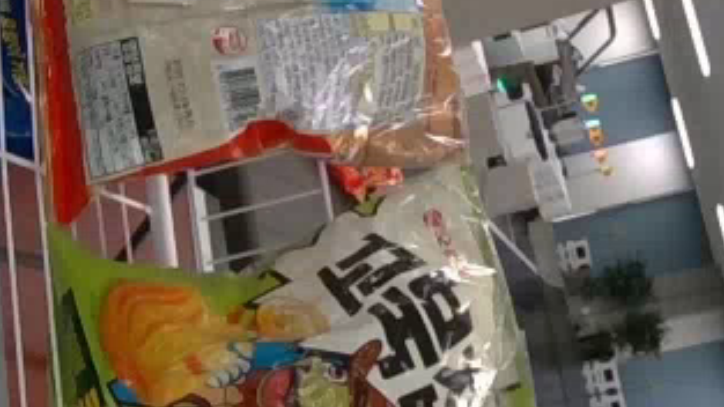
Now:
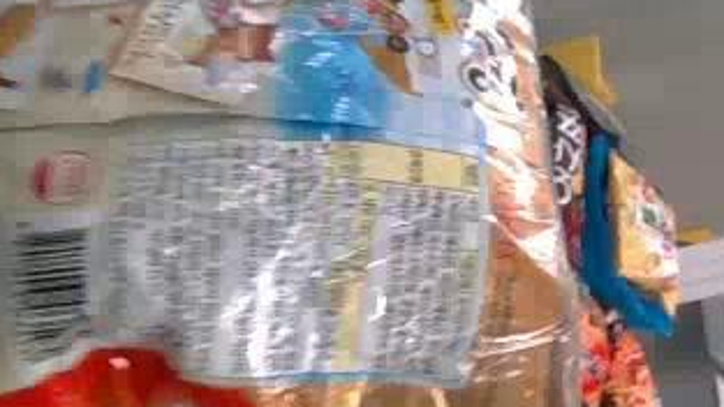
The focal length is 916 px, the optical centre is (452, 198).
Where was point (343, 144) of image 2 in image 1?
[358, 13]
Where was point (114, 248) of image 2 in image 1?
[269, 76]
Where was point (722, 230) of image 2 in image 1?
hidden
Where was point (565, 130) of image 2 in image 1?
out of view
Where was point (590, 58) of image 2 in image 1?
out of view
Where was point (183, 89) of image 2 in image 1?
out of view
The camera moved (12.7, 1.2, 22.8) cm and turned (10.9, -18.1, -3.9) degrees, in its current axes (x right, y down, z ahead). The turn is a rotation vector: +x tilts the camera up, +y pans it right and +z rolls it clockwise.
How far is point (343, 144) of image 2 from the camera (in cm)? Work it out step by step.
In image 1: (358, 13)
Lens distortion: small
Without the rotation = (358, 13) rotated by (-10.9, 18.1, 3.9) degrees = (657, 193)
Disparity in x = 657 - 343 = 314 px
Pixels from centre = 657 - 452 = 205 px
Depth = (focal length · move right - pixels from centre · move ahead) / disparity = (916 · 12.7 - 205 · 22.8) / 314 = (11633.2 - 4674) / 314 = 6959.2 / 314 = 22.2 cm
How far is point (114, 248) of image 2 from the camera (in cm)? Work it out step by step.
In image 1: (269, 76)
Lens distortion: small
Without the rotation = (269, 76) rotated by (-10.9, 18.1, 3.9) degrees = (565, 251)
Disparity in x = 565 - 114 = 451 px
Pixels from centre = 565 - 452 = 113 px
Depth = (focal length · move right - pixels from centre · move ahead) / disparity = (916 · 12.7 - 113 · 22.8) / 451 = (11633.2 - 2576.4) / 451 = 9056.8 / 451 = 20.1 cm
